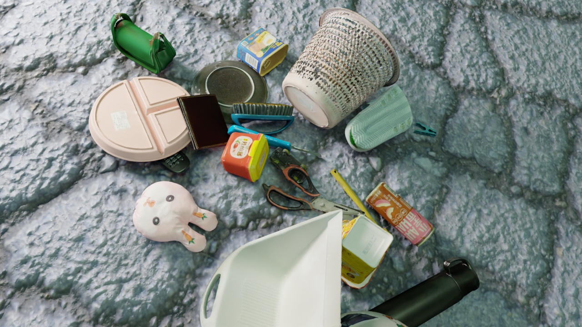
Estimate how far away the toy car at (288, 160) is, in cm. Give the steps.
Edges: (272, 153), (305, 179)
Actual span across the view: about 9.2 cm
Span in pixels = sqrt((305 - 272)^2 + (179 - 153)^2) = 42 px
Focal length: about 420 px
Distance = focal length * actual span / span in pixels = 420 * 9.2 / 42 = 92.0 cm
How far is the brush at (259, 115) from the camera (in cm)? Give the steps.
Edges: (231, 116), (294, 119)
Actual span across the view: about 14.1 cm
Span in pixels = sqrt((294 - 231)^2 + (119 - 116)^2) = 63 px
Distance = focal length * actual span / span in pixels = 420 * 14.1 / 63 = 94.0 cm
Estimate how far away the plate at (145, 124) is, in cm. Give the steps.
Edges: (88, 123), (186, 123)
Actual span across the view: about 21.0 cm
Span in pixels = 186 - 88 = 98 px
Distance = focal length * actual span / span in pixels = 420 * 21.0 / 98 = 90.0 cm
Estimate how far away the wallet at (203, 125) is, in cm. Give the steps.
Edges: (195, 95), (214, 147)
Actual span across the view: about 12.0 cm
Span in pixels = sqrt((214 - 195)^2 + (147 - 95)^2) = 55 px
Distance = focal length * actual span / span in pixels = 420 * 12.0 / 55 = 91.6 cm
